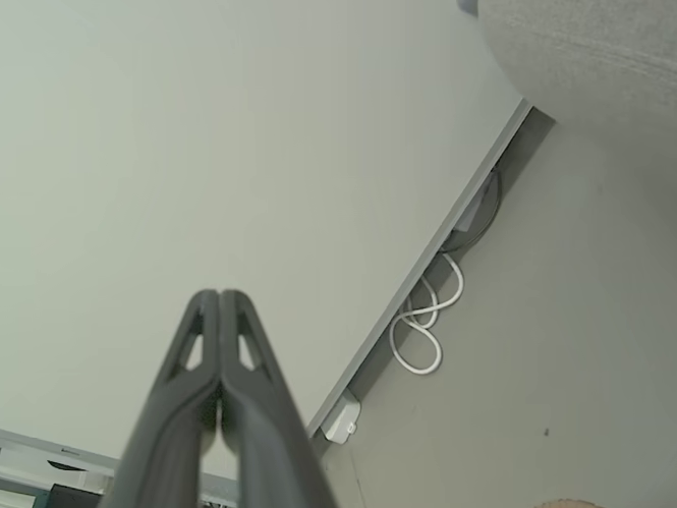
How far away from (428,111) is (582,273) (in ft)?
0.956

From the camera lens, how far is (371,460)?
913 millimetres

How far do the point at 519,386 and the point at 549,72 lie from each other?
45.9 cm

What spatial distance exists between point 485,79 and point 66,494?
203.9 cm

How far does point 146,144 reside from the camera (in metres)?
0.666

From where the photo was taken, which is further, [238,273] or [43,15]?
[238,273]

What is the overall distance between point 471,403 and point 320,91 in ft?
1.615

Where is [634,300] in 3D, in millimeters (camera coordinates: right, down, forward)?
(321, 53, 623)

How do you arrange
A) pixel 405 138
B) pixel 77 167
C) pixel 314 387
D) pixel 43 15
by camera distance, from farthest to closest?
1. pixel 314 387
2. pixel 405 138
3. pixel 77 167
4. pixel 43 15

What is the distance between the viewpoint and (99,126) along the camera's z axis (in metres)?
0.639

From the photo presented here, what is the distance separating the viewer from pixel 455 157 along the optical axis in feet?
2.608

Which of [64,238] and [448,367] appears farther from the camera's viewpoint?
[448,367]

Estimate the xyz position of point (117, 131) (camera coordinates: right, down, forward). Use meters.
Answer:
(-0.301, -0.171, 0.648)

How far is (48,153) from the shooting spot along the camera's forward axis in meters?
0.634

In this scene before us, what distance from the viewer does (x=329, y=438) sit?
3.256ft

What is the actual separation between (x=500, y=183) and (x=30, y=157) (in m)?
0.727

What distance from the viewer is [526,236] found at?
0.796 m

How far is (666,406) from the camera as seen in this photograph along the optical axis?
550 mm

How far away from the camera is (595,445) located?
59.3cm

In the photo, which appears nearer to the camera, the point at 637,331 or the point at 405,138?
the point at 637,331

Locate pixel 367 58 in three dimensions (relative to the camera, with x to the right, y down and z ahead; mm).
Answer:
(34, -259, 697)

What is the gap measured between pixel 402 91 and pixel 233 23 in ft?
0.811

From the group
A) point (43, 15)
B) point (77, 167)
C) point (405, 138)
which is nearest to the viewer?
point (43, 15)
